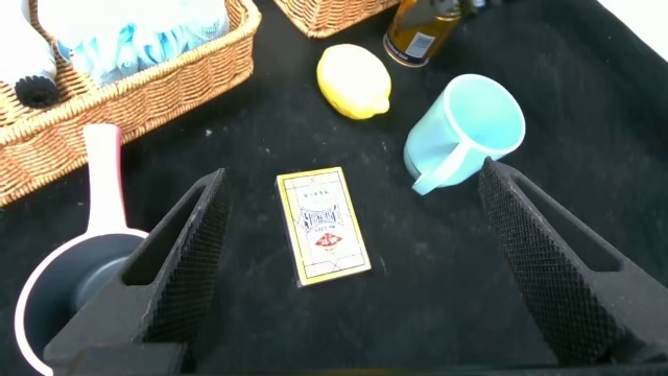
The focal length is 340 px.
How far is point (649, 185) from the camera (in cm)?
43.9
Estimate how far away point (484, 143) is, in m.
0.32
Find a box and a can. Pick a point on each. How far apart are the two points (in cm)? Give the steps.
Box: pixel (323, 227), depth: about 28.9 cm
Can: pixel (419, 39), depth: about 38.7 cm
Gap in the image plane: about 23.2 cm
Depth gap = 38.7 - 28.9 = 9.8 cm
Total distance = sqrt(gap in the image plane^2 + depth gap^2) = sqrt(23.2^2 + 9.8^2) = 25.2 cm
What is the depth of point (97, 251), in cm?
22.6
